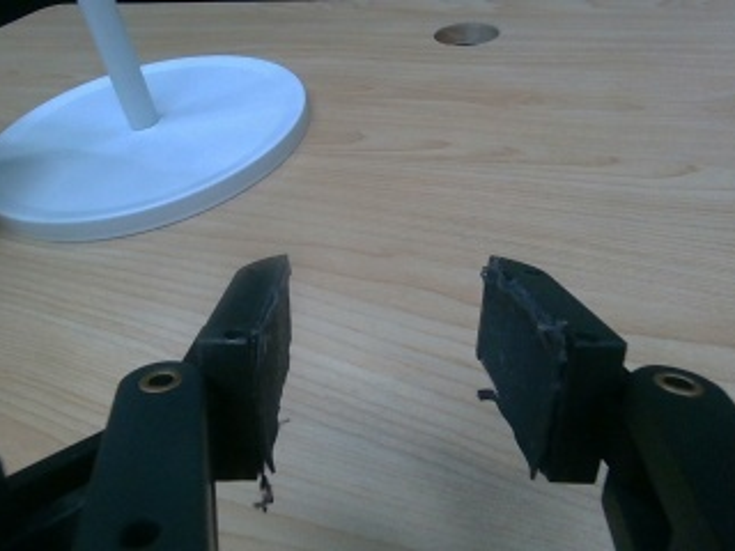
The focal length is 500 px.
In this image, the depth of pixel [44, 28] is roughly 53.6cm.
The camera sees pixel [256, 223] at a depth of 24.4cm.
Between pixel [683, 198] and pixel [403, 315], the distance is 14.2cm.
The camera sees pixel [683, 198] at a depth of 23.1cm.
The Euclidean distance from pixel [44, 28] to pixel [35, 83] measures 17.9cm.
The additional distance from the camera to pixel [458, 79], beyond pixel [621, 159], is 8.3cm.
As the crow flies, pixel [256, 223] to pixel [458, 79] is 18.3cm.
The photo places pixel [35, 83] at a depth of 41.6cm.
